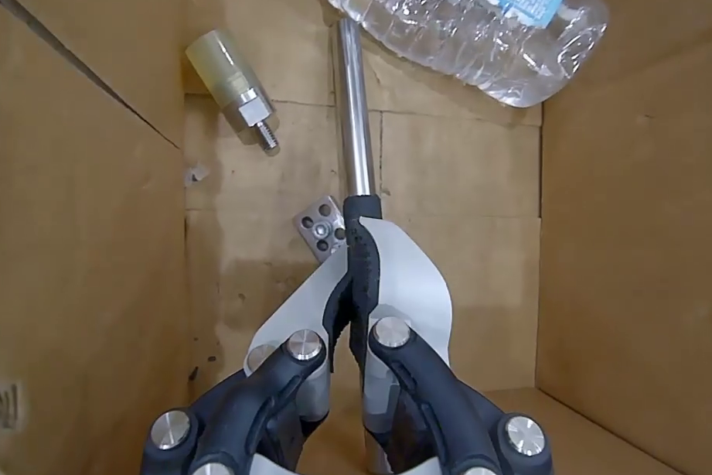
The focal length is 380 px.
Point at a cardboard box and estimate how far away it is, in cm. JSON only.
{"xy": [662, 230], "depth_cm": 16.0}
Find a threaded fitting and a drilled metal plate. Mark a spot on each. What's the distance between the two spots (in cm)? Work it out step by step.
Threaded fitting: pixel (229, 73), depth ~ 18.1 cm
Drilled metal plate: pixel (317, 227), depth ~ 20.2 cm
Gap across the image ~ 8.4 cm
Depth gap = 20.2 - 18.1 = 2.1 cm
Total distance = sqrt(gap across the image**2 + depth gap**2) = sqrt(8.4**2 + 2.1**2) = 8.7 cm
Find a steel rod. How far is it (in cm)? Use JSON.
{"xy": [356, 106], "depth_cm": 19.3}
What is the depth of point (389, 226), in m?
0.114
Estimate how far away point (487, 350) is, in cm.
23.5
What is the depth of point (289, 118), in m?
0.207
